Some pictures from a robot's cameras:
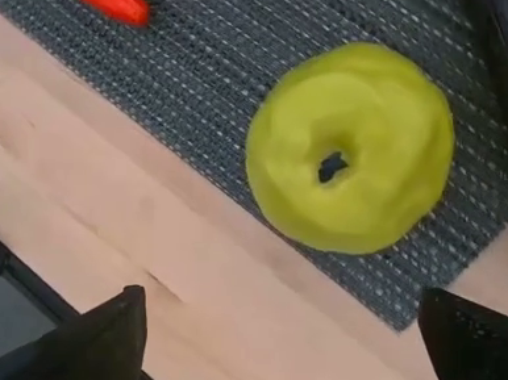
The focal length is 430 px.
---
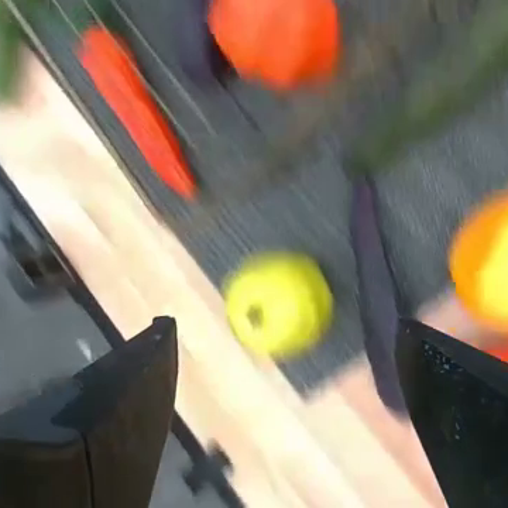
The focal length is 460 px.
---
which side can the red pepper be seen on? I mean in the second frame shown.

left

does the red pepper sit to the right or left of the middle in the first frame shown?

left

